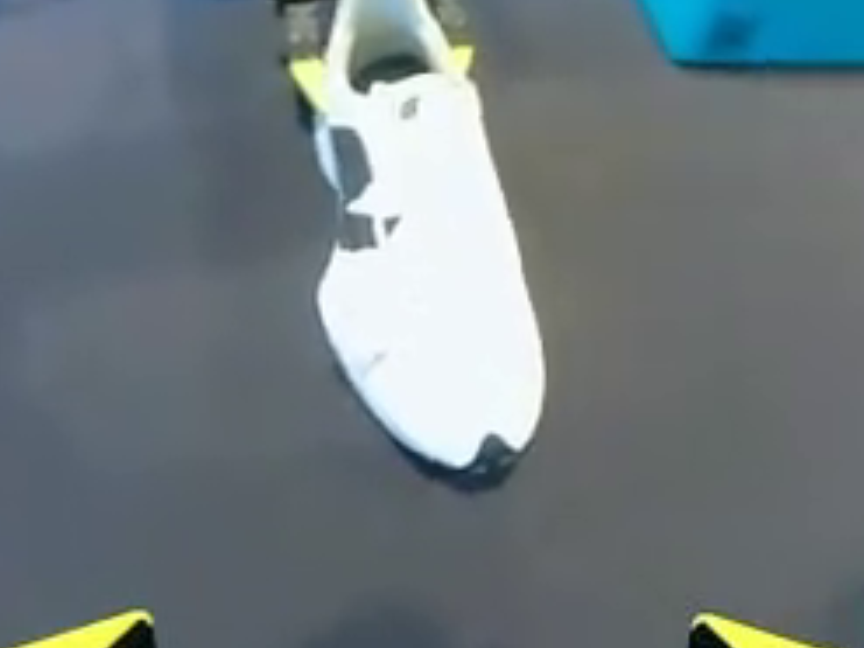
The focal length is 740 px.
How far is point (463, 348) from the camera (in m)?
0.359
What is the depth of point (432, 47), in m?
0.414
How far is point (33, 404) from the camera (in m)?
0.406
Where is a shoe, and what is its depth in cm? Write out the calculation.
Location: (421, 295)
Edges: (334, 247), (504, 203)
Span in pixels = √((504 - 334)² + (247 - 203)²) = 176 px
Real span ≈ 9.4 cm
Depth = focal length · real span / span in pixels = 740 · 9.4 / 176 = 39.5 cm
